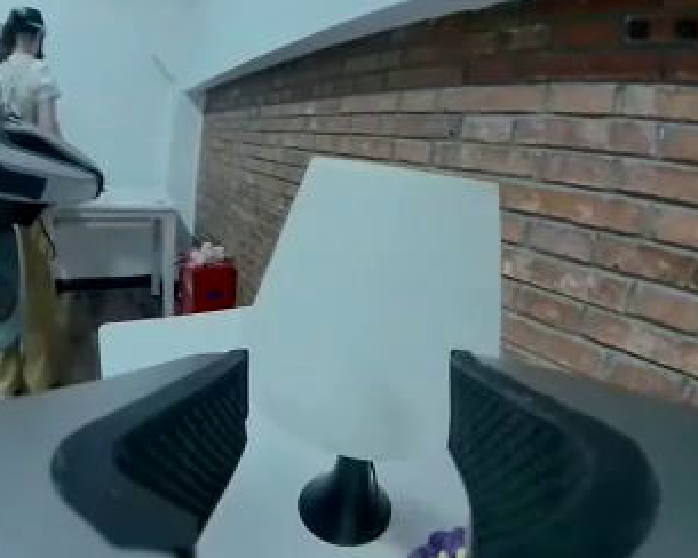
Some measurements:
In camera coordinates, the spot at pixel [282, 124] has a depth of 116 cm.
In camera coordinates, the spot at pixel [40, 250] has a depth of 104 cm.
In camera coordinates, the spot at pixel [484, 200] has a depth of 21 cm.
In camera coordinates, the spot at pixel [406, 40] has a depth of 67 cm.
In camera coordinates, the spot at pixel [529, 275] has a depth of 57 cm.
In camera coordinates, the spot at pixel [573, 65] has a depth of 43 cm.
